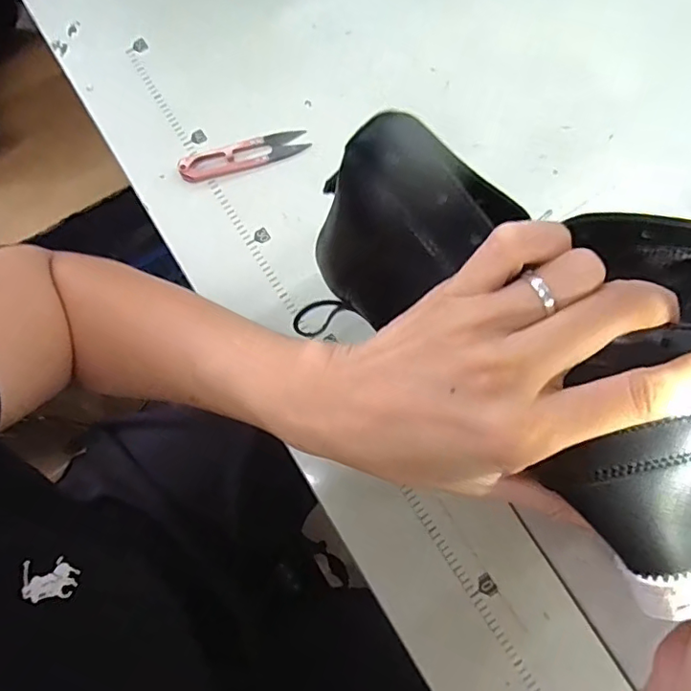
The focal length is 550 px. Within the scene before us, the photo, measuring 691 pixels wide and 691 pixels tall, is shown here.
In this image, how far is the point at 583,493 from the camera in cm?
21.1

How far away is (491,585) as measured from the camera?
37.1 centimetres

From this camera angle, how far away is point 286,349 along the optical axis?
252mm

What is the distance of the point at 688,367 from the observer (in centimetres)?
19.8

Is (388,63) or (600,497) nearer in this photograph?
(600,497)

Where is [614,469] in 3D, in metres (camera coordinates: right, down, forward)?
(0.102, 0.047, 0.207)

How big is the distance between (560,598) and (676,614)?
18.1cm

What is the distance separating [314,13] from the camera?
18.19 inches

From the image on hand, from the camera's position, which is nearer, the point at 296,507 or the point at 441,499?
the point at 441,499

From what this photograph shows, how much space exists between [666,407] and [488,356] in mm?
63

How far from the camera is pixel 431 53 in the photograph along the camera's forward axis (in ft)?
1.51

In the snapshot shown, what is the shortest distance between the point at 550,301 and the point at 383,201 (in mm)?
80

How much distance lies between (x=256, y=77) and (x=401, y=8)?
0.14 m

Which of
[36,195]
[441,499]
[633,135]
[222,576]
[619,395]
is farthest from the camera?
[36,195]

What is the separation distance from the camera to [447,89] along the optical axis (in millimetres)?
451

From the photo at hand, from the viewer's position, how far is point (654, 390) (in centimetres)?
19.0

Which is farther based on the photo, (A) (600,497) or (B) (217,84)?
(B) (217,84)

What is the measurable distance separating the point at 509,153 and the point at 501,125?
0.03 m

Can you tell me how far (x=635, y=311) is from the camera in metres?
0.20

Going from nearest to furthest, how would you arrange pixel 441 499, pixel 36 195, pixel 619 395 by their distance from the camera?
1. pixel 619 395
2. pixel 441 499
3. pixel 36 195

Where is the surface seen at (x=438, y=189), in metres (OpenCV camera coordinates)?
(0.036, -0.060, 0.213)

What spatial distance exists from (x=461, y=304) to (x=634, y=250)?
0.411 feet

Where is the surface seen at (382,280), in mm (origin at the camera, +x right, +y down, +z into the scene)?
(17, -30, 257)
